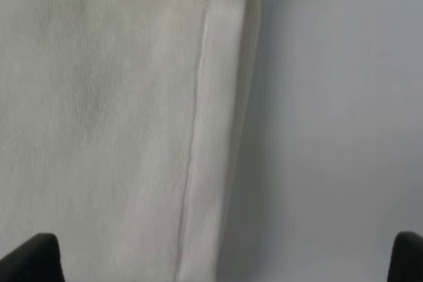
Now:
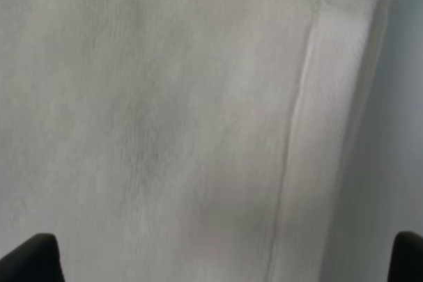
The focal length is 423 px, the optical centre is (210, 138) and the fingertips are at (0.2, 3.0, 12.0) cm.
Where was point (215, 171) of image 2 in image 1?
[144, 116]
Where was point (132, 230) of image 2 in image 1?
[77, 166]
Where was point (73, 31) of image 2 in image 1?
[33, 12]
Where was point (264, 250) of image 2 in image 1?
[182, 172]
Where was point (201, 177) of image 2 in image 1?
[133, 121]
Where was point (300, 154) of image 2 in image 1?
[206, 97]
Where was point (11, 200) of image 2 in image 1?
out of view
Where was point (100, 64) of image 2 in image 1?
[53, 36]
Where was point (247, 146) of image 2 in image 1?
[167, 94]
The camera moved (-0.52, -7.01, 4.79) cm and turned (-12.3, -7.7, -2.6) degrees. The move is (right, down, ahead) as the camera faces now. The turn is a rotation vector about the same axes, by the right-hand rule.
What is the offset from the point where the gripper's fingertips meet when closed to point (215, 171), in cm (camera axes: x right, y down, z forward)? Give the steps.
In image 1: (144, 116)
Lens distortion: small
With the camera's turn undone = (144, 116) rotated by (12.3, 7.7, 2.6) degrees = (203, 21)
Parallax in y = 21 − 171 = -150 px
Pixels from centre = 21 − 138 = -117 px
Depth = (focal length × move down − pixels from centre × move ahead) ÷ parallax = (423 × (-7.01) − (-117) × 4.79) ÷ (-150) = (-2965.23 − (-560.43)) ÷ (-150) = -2404.8 ÷ (-150) = 16.0 cm
Right of the camera = (x − centre x) × depth ÷ focal length = (215 − 210) × 16.0 ÷ 423 = 0.2 cm
Down from the camera = (y − centre y) × depth ÷ focal length = (171 − 138) × 16.0 ÷ 423 = 1.2 cm
From the fingertips = (right, down, depth) − fingertips = (0.2, 1.2, 16.0) − (0.2, 3.0, 12.0) = (0.0, -1.8, 4.0) cm
If I closed now, would that point be between the fingertips? no
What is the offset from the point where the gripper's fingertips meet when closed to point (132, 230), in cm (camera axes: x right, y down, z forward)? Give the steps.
In image 1: (77, 166)
Lens distortion: small
With the camera's turn undone = (77, 166) rotated by (12.3, 7.7, 2.6) degrees = (137, 70)
Parallax in y = 70 − 230 = -160 px
Pixels from centre = 70 − 138 = -68 px
Depth = (focal length × move down − pixels from centre × move ahead) ÷ parallax = (423 × (-7.01) − (-68) × 4.79) ÷ (-160) = (-2965.23 − (-325.72)) ÷ (-160) = -2639.51 ÷ (-160) = 16.5 cm
Right of the camera = (x − centre x) × depth ÷ focal length = (132 − 210) × 16.5 ÷ 423 = -3.0 cm
Down from the camera = (y − centre y) × depth ÷ focal length = (230 − 138) × 16.5 ÷ 423 = 3.6 cm
From the fingertips = (right, down, depth) − fingertips = (-3.0, 3.6, 16.5) − (0.2, 3.0, 12.0) = (-3.2, 0.6, 4.5) cm
If I closed now, would that point be between the fingertips? no
